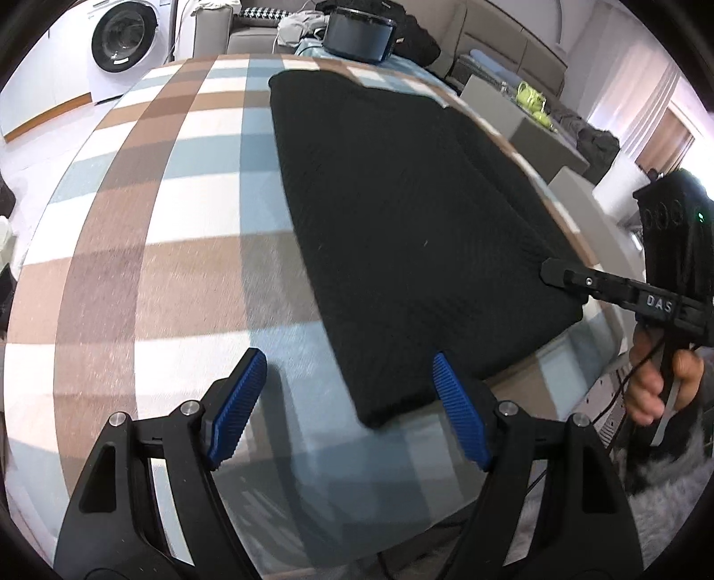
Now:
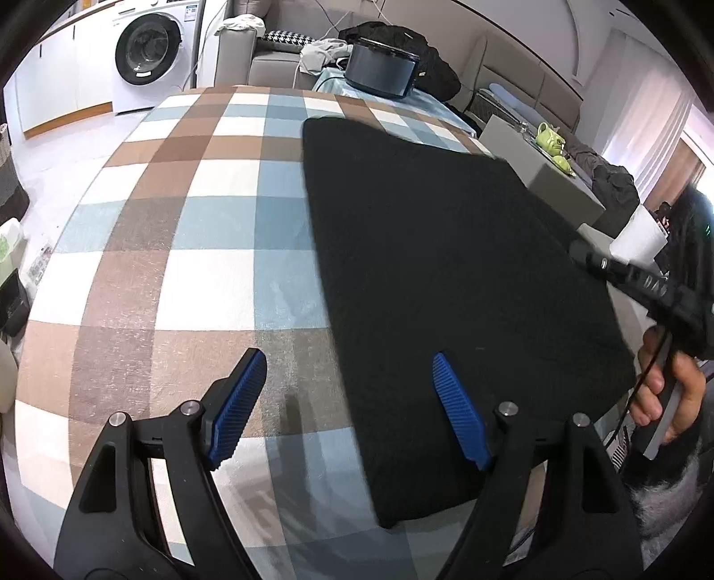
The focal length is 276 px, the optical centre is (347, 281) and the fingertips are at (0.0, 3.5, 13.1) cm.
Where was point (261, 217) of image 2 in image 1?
[244, 150]
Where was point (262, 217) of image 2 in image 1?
[245, 150]
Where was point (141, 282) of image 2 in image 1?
[133, 209]
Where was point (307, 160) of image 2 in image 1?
[277, 102]
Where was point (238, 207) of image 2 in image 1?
[223, 144]
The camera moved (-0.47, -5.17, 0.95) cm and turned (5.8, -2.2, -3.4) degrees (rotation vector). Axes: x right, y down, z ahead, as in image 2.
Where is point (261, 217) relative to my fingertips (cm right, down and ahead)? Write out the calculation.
In image 1: (244, 150)
Lens distortion: too large to triangulate
Depth ≈ 24.7 cm
Right of the camera ≈ -8.1 cm
Down from the camera ≈ -6.0 cm
Offset = (right, down, depth) − fingertips = (-8.1, -6.0, 24.7) − (0.0, 3.5, 13.1) = (-8.1, -9.5, 11.6) cm
If I closed now, would that point be between the fingertips? no
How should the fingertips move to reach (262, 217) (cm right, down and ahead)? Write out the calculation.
In image 1: (245, 150)
Lens distortion: too large to triangulate
Depth ≈ 24.7 cm
Right of the camera ≈ -8.1 cm
Down from the camera ≈ -6.0 cm
Offset = (right, down, depth) − fingertips = (-8.1, -6.0, 24.7) − (0.0, 3.5, 13.1) = (-8.1, -9.5, 11.6) cm
If I closed now, would that point be between the fingertips? no
